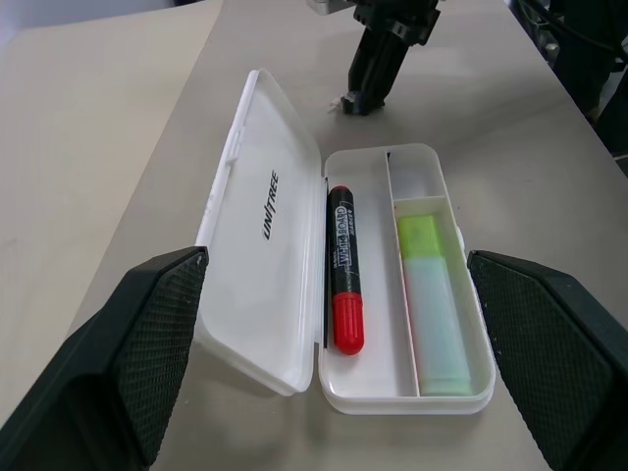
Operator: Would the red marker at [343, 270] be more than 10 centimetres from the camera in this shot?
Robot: yes
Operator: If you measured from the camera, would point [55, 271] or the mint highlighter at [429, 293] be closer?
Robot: mint highlighter at [429, 293]
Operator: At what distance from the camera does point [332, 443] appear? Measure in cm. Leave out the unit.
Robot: 18.3
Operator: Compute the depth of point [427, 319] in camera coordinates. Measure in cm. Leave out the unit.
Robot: 21.1
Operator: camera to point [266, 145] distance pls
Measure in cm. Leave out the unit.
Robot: 22.6
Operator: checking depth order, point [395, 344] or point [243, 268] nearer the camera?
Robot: point [243, 268]
